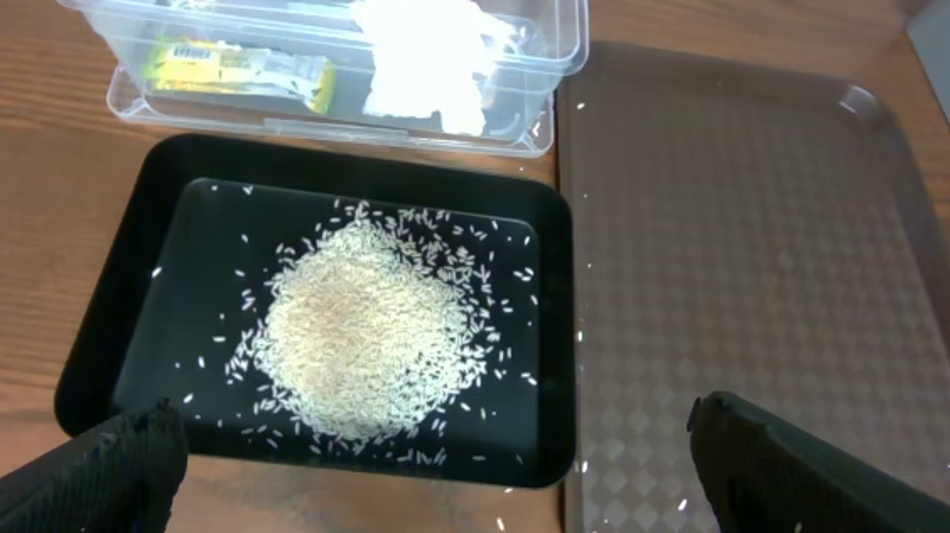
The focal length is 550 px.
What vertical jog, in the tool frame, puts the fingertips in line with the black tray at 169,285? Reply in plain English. The up/down offset of the black tray at 169,285 from the tool axis, in the gripper frame, is 10.9 centimeters down.
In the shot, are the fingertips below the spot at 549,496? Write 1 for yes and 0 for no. 0.
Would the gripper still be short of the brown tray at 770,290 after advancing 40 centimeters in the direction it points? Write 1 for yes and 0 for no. 0
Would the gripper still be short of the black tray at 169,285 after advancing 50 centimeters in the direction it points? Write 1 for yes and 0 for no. 0
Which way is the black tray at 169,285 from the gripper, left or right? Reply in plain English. From the hand's current position, the black tray at 169,285 is to the left.
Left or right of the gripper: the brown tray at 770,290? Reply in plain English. The lateral correction needed for the brown tray at 770,290 is to the right.
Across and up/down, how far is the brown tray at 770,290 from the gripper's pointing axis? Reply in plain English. In the gripper's own frame, pointing the fingers straight at the brown tray at 770,290 calls for a shift of 24.1 centimeters right and 13.9 centimeters down.
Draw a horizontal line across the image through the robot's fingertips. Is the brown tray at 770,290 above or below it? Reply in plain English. The brown tray at 770,290 appears above the robot's fingertips in the image.
